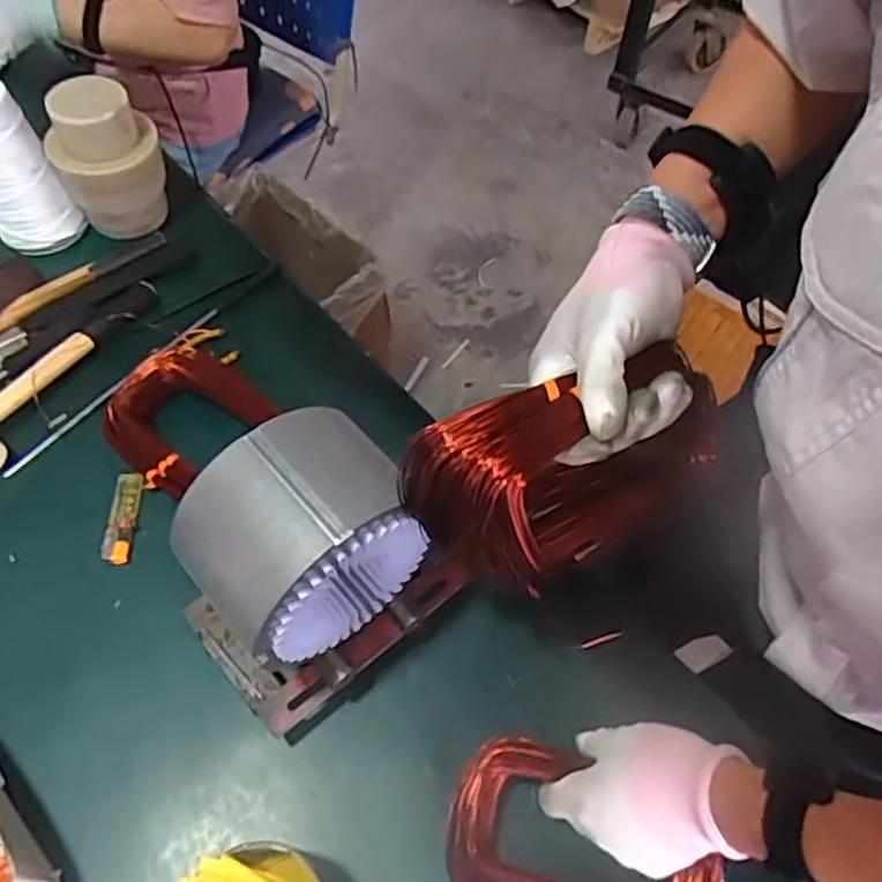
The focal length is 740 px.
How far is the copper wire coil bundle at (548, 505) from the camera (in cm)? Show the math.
Edges: (404, 510), (712, 387)
True size: about 20.4 cm
Apparent size = sqrt((712 - 404)^2 + (510 - 387)^2) = 332 px
Depth = focal length * true size / apparent size = 740 * 20.4 / 332 = 45.5 cm
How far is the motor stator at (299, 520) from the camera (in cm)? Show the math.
Edges: (213, 608), (390, 459)
True size: about 15.9 cm
Apparent size = sqrt((390 - 213)^2 + (608 - 459)^2) = 231 px
Depth = focal length * true size / apparent size = 740 * 15.9 / 231 = 50.9 cm
